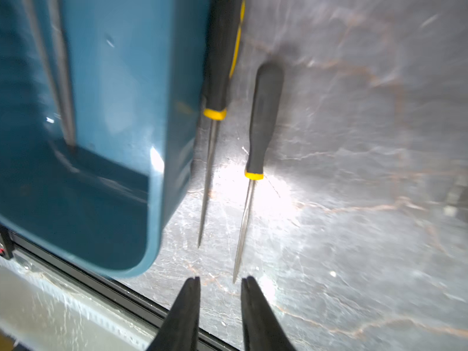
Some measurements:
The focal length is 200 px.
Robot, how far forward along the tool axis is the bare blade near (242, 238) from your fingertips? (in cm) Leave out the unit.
6.2
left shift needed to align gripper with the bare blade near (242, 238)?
No
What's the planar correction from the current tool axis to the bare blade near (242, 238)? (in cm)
right by 1.7 / down by 2.9
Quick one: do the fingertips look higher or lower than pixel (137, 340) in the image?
Higher
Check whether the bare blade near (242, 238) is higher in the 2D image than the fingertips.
Yes
